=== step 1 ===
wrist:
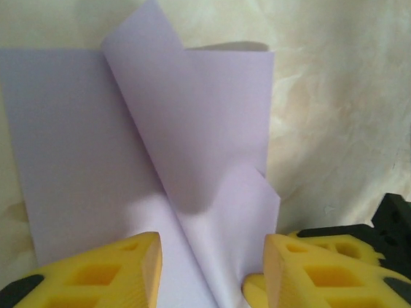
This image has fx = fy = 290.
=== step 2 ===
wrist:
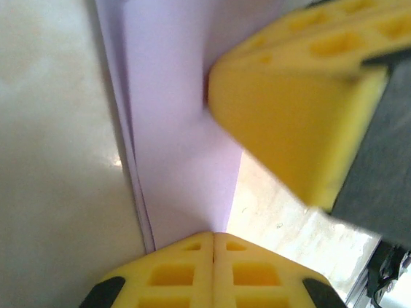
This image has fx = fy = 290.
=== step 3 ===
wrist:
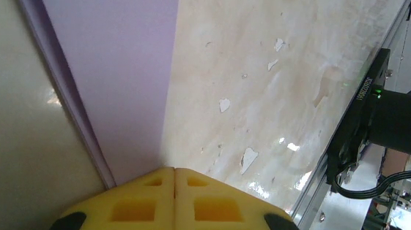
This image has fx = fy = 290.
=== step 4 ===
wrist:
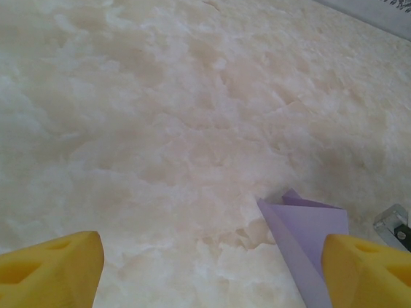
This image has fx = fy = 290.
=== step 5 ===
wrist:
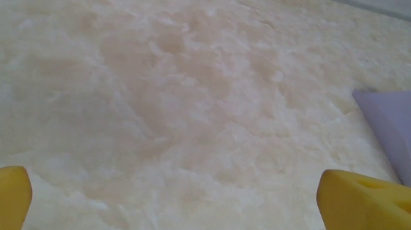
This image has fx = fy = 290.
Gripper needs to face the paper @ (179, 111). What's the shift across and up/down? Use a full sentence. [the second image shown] The alignment correction needed for the paper @ (179, 111) in the gripper's own frame is 0.3 inches to the left and 1.8 inches up.
